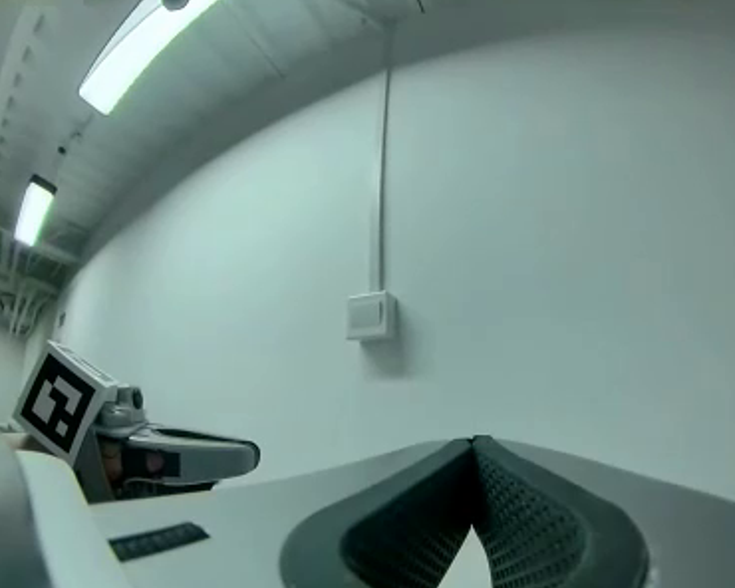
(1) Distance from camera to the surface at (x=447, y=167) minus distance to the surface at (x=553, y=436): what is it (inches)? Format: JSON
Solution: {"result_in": 10.0}
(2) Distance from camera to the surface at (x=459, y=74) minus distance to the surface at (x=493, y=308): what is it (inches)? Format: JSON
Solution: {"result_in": 9.1}
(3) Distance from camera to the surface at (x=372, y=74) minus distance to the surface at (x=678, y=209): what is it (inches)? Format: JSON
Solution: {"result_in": 23.0}
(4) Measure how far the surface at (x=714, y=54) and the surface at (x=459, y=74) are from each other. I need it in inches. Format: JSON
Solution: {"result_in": 30.5}
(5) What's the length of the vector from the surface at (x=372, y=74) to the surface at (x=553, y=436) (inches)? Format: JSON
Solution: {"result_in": 45.8}
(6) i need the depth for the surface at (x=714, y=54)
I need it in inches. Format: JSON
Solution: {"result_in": 12.7}
